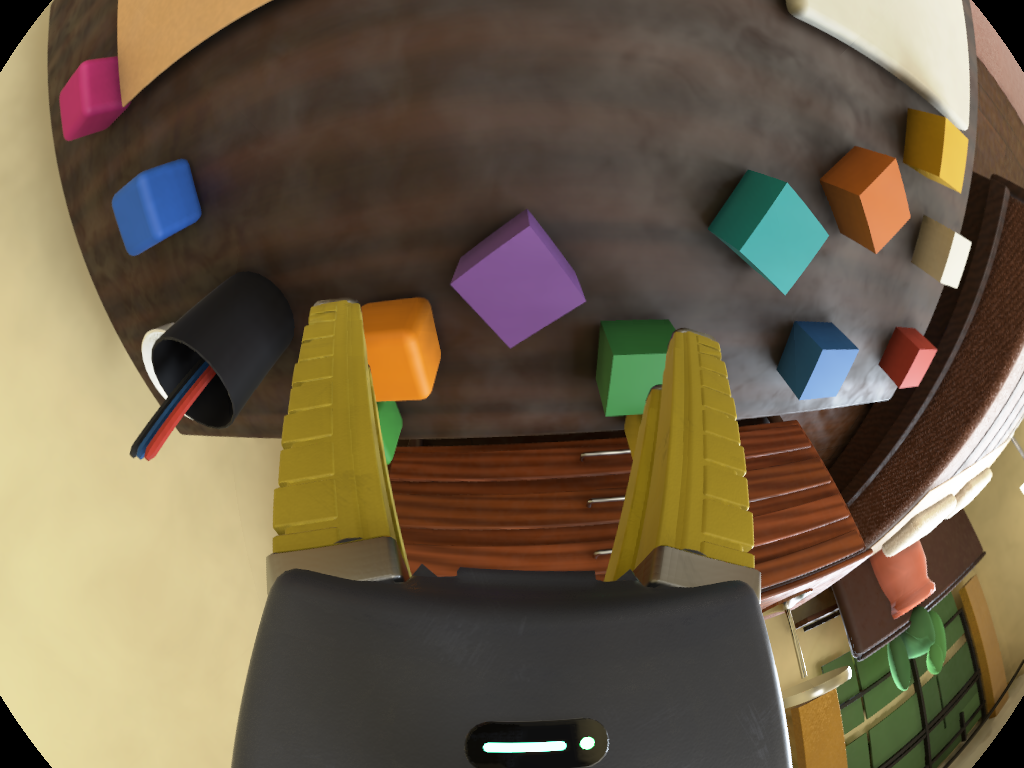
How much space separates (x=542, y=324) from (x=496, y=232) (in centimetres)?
6.3

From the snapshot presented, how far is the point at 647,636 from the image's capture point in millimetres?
44

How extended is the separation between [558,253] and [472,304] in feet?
0.199

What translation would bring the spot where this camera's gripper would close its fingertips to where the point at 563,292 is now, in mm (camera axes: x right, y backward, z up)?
(26, -44, 37)

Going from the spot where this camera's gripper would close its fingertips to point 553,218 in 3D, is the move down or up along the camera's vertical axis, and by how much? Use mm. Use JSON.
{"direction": "up", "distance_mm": 89}

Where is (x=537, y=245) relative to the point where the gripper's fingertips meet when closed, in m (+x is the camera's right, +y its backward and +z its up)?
(0.011, -0.028, 0.058)

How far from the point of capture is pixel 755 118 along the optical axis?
147 millimetres

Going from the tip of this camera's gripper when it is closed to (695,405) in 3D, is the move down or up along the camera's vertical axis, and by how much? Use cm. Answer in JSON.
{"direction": "down", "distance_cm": 1.9}

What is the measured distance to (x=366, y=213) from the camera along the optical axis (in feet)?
0.654

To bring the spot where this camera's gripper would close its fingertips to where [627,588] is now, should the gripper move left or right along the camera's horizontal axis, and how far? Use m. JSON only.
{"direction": "right", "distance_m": 0.018}

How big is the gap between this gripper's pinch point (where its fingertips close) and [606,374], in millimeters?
114

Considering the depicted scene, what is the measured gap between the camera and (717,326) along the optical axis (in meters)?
0.249

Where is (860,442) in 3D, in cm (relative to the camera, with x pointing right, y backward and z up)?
(190.3, -129.9, -31.9)

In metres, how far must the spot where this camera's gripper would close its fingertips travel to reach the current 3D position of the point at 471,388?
0.150

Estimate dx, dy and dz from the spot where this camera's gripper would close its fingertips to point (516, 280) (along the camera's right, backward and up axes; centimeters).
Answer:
(0.1, -4.0, 4.3)

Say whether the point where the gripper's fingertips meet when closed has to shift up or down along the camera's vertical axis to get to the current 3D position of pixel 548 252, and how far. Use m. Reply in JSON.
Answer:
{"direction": "up", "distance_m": 0.055}

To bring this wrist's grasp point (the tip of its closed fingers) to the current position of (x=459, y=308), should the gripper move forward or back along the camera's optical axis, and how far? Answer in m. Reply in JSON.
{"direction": "forward", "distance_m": 0.099}

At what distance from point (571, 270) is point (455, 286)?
74 mm

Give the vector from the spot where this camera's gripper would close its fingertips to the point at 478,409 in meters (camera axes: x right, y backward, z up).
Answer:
(-0.030, -0.160, -0.034)

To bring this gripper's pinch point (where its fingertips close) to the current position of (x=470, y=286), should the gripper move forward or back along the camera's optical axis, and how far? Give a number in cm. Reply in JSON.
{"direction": "forward", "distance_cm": 4.3}
